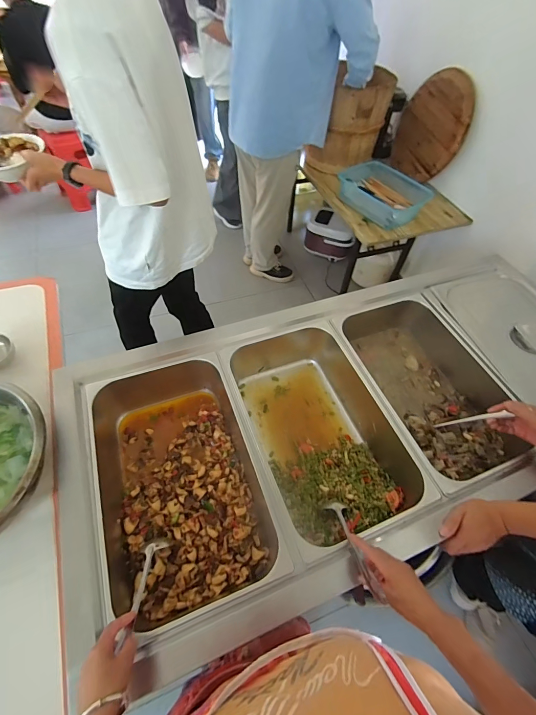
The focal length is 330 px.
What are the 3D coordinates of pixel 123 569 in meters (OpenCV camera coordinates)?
(-0.274, 0.400, 0.628)

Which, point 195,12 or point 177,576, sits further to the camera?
point 195,12

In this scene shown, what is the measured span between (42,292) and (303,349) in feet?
2.52

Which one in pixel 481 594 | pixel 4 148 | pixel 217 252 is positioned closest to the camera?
pixel 4 148

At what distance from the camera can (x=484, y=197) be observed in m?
1.56

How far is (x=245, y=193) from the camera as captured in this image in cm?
173.8

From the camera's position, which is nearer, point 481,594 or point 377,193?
point 481,594

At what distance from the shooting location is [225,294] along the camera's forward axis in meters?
2.52

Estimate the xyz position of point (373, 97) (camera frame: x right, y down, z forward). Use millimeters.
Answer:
(443, -1090, 1395)

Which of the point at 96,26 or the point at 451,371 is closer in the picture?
the point at 96,26

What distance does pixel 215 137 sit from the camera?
2.40m

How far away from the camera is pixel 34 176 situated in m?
0.77

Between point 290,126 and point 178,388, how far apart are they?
1.15 meters

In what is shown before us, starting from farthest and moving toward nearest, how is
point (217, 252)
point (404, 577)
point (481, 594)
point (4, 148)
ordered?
1. point (217, 252)
2. point (481, 594)
3. point (4, 148)
4. point (404, 577)

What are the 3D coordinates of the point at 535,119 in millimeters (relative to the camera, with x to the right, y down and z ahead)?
(990, -880, 1230)

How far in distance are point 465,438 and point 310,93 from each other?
4.323 feet

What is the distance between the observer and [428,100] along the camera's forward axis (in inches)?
56.94

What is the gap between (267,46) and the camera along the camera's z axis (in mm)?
1146

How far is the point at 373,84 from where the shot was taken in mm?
1375

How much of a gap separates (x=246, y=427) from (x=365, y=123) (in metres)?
1.49

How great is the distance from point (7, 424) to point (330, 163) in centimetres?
163.2

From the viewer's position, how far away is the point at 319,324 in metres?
0.93

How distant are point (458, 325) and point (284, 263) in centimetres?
139.6
